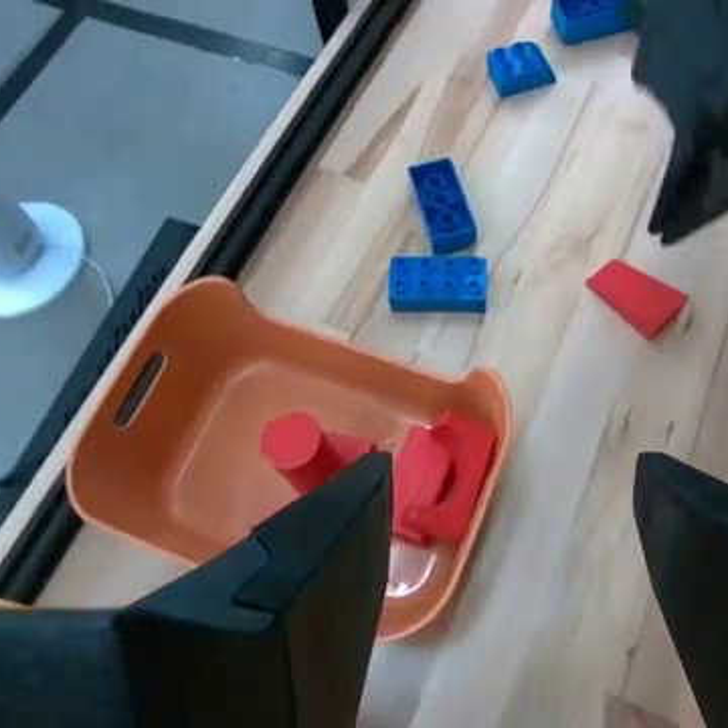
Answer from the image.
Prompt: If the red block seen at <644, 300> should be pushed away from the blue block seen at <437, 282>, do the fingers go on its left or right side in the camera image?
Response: Left

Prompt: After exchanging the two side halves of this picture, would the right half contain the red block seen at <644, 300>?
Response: No

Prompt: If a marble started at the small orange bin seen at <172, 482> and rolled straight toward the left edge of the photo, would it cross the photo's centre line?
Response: No

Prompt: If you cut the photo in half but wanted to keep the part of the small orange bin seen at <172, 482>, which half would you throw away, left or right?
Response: Right

